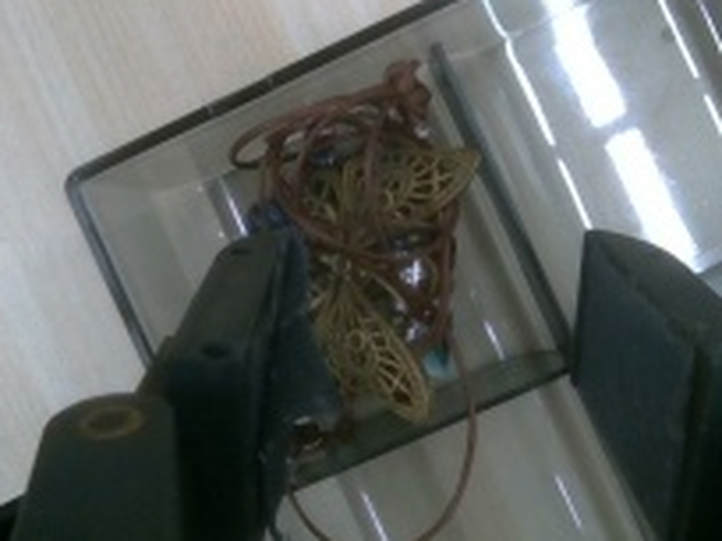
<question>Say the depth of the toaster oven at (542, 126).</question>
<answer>This photo doesn't show any toaster oven.</answer>
<question>Need depth of point (444, 514) from the camera.</question>
<answer>16.2 centimetres.</answer>
<question>Where in the image can you see any box?</question>
<answer>(677, 22)</answer>
<question>At what distance from the camera does point (157, 217) appear?</question>
<answer>16.1 centimetres.</answer>
